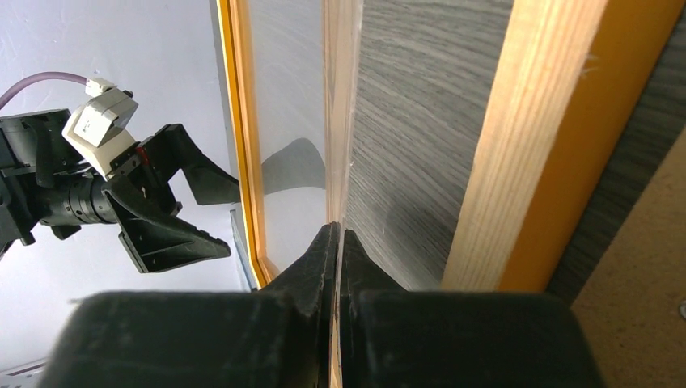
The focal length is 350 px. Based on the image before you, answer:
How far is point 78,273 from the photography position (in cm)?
68.5

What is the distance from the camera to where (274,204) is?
0.336 meters

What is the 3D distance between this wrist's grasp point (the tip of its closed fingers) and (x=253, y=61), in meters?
0.215

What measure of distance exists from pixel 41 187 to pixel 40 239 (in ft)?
1.244

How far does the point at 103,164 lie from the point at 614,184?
369 mm

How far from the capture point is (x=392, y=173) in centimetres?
13.7

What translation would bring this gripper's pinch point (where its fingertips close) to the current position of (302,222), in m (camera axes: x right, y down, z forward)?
(-0.029, 0.004, 0.116)

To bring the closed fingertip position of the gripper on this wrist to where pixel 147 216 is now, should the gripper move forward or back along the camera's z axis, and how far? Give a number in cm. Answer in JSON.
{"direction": "forward", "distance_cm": 15.6}

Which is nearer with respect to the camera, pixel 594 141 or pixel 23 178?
pixel 594 141

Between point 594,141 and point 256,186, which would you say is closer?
point 594,141

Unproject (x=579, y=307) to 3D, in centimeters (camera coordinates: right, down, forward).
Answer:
(5.0, 2.4, 7.3)

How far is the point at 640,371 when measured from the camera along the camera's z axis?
6.5 cm

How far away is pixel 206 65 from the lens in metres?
0.575

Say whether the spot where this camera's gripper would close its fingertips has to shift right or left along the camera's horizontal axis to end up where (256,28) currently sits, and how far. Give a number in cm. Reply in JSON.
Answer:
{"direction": "left", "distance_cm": 6.6}

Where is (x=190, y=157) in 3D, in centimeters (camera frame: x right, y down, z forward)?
(-17.5, -4.3, 39.4)

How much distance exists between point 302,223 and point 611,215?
8.37 inches

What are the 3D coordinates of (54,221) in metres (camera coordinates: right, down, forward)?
(-0.299, 0.027, 0.356)

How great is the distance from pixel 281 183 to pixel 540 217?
244 mm

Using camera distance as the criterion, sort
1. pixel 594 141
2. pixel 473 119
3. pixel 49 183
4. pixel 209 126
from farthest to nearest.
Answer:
pixel 209 126 → pixel 49 183 → pixel 473 119 → pixel 594 141

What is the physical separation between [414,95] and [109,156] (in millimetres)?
318

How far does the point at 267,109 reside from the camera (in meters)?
0.291

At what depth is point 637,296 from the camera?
0.063 metres

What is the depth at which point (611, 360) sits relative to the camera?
0.069 meters

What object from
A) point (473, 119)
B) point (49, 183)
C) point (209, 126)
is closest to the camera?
point (473, 119)

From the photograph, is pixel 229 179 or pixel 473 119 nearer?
pixel 473 119

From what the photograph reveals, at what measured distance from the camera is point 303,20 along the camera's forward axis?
0.610 feet

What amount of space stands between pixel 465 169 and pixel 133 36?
585 millimetres
